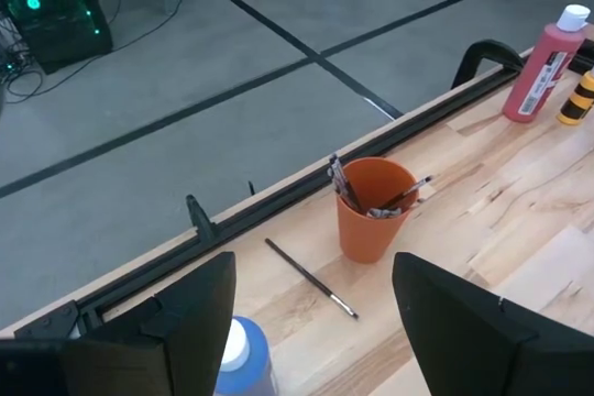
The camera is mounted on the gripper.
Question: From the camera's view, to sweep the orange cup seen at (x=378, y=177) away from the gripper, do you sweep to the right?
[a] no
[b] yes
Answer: b

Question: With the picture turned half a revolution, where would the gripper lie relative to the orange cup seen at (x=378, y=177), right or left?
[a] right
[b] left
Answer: a

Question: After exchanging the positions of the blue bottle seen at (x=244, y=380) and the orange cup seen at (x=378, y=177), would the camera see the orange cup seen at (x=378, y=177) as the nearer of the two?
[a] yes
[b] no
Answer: a

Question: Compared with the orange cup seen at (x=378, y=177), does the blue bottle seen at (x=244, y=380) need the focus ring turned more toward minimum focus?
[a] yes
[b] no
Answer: a

